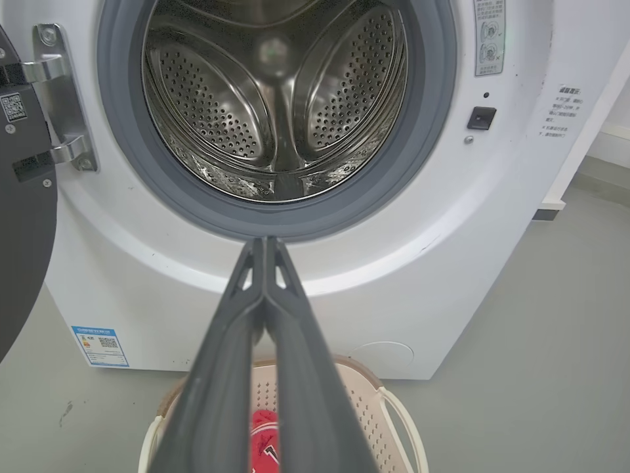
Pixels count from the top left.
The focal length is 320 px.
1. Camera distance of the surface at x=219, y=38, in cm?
57.9 cm
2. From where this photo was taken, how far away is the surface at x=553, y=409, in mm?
622 mm
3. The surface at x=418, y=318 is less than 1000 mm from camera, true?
yes
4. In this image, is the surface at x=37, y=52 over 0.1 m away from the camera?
yes
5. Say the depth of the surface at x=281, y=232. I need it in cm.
39.6 cm
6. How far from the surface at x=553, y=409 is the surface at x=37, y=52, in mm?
905 mm
